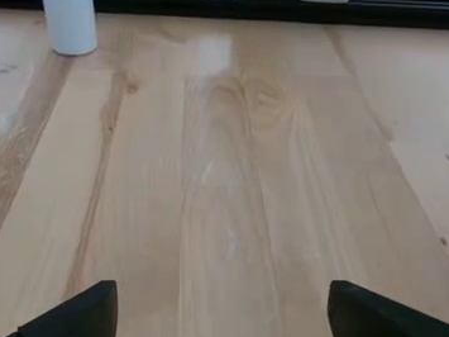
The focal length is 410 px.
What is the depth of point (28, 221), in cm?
21.8
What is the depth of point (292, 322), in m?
0.181
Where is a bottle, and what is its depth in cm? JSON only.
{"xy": [68, 34], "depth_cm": 33.8}
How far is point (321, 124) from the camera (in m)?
0.293
